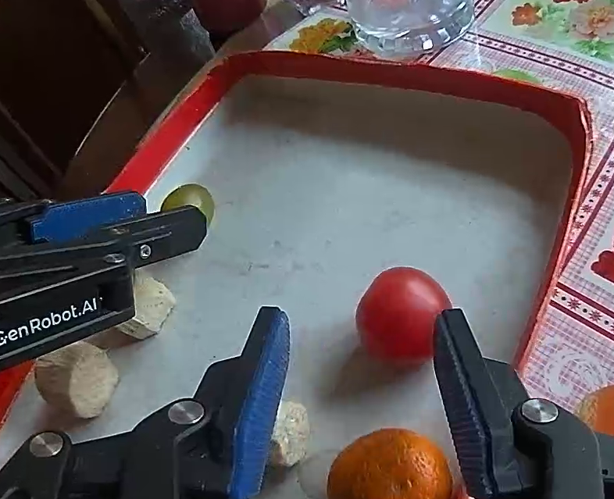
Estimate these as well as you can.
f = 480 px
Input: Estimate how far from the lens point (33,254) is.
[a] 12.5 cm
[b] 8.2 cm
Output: a
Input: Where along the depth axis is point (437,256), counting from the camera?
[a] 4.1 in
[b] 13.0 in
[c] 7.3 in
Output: c
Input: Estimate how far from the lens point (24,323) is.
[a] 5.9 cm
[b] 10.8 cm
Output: b
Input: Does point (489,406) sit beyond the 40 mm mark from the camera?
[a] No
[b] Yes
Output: b
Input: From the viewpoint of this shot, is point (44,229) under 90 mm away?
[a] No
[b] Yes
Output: a
